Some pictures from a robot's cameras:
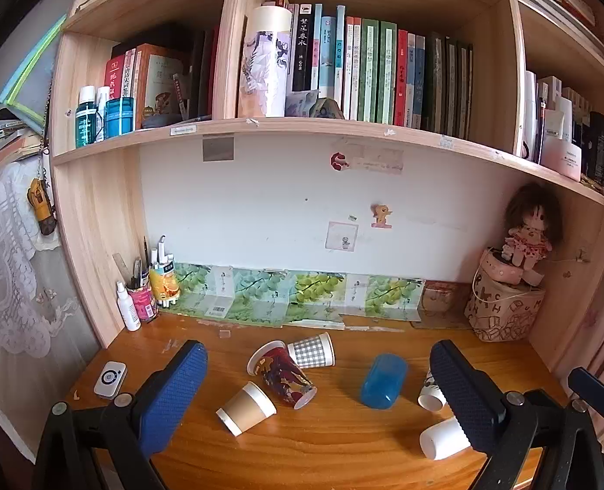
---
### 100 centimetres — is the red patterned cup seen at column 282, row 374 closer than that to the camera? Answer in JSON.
{"answer": true}

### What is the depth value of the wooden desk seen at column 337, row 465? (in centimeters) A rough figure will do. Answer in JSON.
{"answer_cm": 31}

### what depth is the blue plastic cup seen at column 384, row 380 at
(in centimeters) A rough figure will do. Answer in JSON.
{"answer_cm": 41}

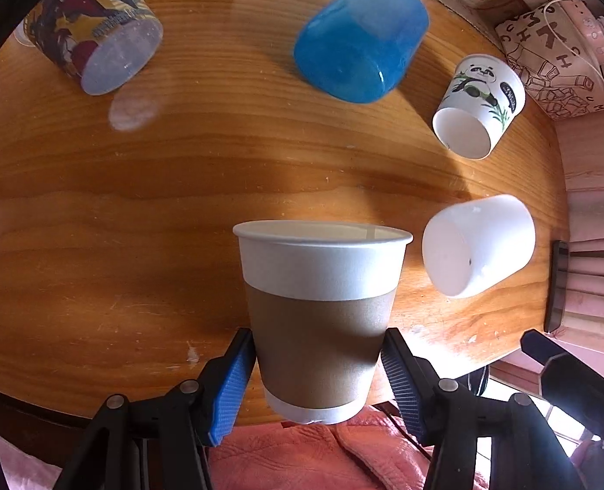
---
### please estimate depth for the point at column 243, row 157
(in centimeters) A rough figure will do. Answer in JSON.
{"answer_cm": 14}

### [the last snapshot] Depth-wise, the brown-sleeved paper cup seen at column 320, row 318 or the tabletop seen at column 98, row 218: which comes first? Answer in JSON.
{"answer": "brown-sleeved paper cup"}

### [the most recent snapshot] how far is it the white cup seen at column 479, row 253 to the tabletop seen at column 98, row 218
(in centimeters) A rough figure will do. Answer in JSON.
{"answer_cm": 22}

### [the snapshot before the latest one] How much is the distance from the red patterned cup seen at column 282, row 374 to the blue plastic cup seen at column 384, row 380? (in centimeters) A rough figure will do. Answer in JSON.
{"answer_cm": 18}

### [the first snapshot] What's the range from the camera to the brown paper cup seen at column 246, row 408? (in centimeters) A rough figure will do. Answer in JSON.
{"answer_cm": 36}

